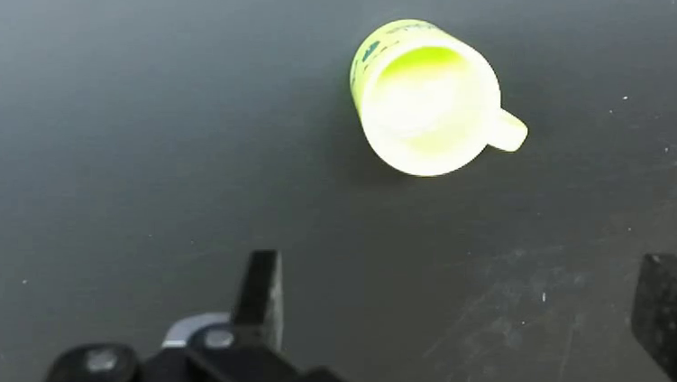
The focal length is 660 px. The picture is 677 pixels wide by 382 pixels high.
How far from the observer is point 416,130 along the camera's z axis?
46.4 cm

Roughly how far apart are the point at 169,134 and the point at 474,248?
26.4cm

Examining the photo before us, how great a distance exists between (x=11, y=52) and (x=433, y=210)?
335 mm

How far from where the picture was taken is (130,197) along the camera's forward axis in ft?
1.689

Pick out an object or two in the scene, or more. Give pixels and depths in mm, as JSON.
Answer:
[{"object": "table", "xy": [75, 145], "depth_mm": 496}]

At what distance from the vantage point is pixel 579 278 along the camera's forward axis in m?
0.572

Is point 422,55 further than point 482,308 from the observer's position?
No

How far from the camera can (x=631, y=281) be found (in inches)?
22.76

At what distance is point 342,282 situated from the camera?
1.826ft

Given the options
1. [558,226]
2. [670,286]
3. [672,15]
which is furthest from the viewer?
[558,226]

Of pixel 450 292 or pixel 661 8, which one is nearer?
pixel 661 8

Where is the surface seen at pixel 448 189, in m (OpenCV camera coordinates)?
(0.089, -0.001, 0.532)

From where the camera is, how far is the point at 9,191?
506mm

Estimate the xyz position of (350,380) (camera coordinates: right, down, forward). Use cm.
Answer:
(1.1, 17.1, 59.5)

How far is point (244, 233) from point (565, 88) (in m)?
0.275

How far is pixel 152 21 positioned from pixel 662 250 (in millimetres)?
455

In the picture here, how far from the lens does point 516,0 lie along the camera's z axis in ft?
1.580

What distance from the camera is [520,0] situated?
0.482 m
